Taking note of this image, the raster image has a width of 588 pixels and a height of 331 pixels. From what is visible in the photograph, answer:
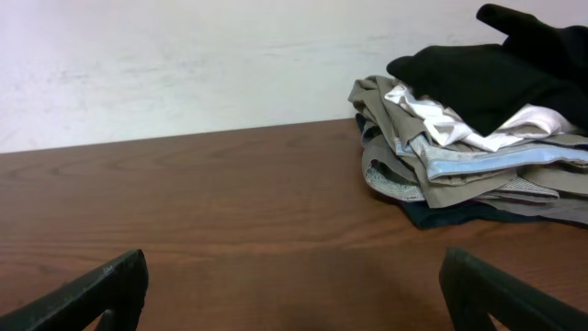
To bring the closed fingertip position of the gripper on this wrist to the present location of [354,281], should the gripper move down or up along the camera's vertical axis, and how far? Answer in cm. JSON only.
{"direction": "down", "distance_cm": 7.8}

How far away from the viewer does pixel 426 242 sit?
12.56 inches

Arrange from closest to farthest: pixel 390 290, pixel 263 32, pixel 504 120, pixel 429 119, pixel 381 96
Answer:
pixel 390 290 < pixel 504 120 < pixel 429 119 < pixel 381 96 < pixel 263 32

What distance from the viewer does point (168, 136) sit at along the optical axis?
631 millimetres

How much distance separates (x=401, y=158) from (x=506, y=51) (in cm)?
19.8

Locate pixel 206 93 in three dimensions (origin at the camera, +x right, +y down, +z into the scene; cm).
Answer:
(-16.6, -13.9, 58.3)

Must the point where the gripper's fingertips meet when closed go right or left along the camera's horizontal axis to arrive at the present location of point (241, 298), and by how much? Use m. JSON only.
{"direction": "left", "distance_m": 0.047}

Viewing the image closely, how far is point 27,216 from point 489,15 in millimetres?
703

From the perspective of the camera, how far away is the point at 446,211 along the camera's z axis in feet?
1.080

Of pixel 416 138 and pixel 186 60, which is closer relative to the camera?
pixel 416 138

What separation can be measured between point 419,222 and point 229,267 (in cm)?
21.4

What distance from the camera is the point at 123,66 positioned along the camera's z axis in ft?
1.814

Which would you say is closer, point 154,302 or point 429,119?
point 154,302

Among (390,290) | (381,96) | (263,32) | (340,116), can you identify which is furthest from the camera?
(340,116)

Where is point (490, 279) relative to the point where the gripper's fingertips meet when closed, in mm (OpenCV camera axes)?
(49, -7, -23)

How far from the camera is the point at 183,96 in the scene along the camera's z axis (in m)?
0.585

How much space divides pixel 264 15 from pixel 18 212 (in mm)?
496

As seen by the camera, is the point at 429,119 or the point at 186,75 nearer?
the point at 429,119

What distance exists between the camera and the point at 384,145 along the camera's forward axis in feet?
1.186

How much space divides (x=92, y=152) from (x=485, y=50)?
0.706 meters

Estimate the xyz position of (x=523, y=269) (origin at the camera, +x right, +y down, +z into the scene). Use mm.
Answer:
(219, 99, 278)

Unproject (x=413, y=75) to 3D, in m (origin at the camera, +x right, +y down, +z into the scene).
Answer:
(0.159, -0.115, 0.385)

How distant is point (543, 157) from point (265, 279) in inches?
11.54

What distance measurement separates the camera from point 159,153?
1.873 ft

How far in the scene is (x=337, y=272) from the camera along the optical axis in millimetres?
298

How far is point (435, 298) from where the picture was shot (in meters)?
0.263

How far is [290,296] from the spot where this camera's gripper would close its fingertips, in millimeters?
205
